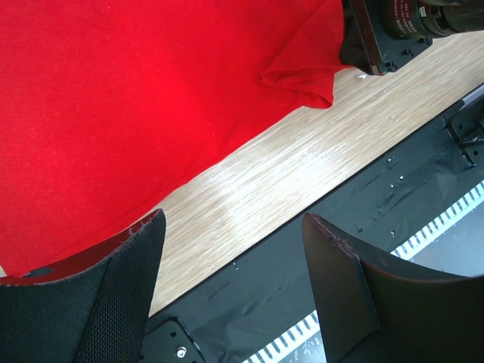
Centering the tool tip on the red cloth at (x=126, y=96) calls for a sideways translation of 121 mm left.
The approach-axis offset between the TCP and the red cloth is 197 mm.
